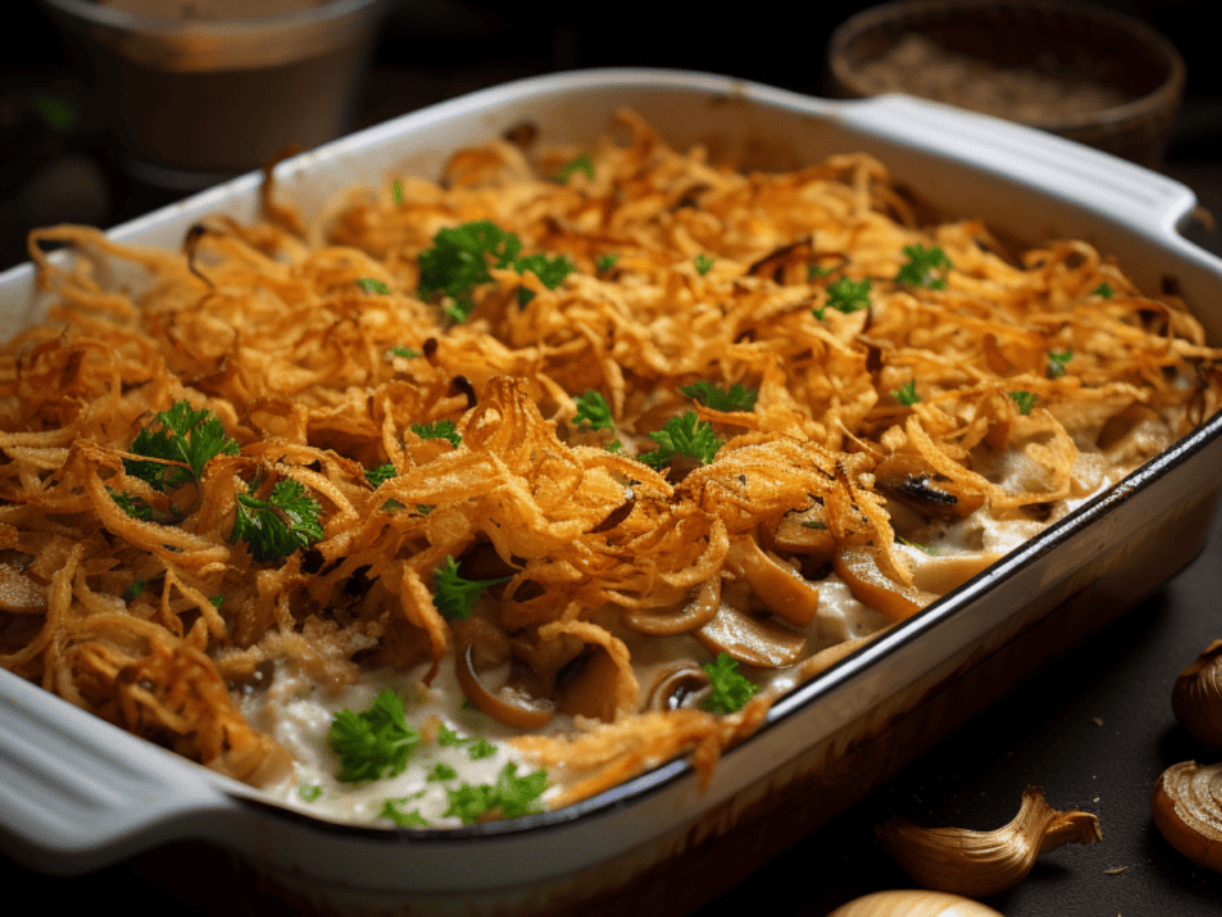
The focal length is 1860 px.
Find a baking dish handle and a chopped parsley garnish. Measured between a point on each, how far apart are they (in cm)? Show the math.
Baking dish handle: pixel (1034, 159), depth ~ 58.4 cm
Chopped parsley garnish: pixel (474, 260), depth ~ 53.6 cm
Difference in the image plane ~ 17.6 cm
Depth difference = 58.4 - 53.6 = 4.8 cm
Distance = sqrt(difference in the image plane**2 + depth difference**2) = sqrt(17.6**2 + 4.8**2) = 18.2 cm
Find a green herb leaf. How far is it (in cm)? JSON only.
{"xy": [179, 447], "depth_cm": 44.7}
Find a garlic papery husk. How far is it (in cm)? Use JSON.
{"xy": [986, 847], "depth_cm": 41.9}
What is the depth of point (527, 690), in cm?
41.1
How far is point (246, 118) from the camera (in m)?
0.700
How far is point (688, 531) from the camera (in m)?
0.418
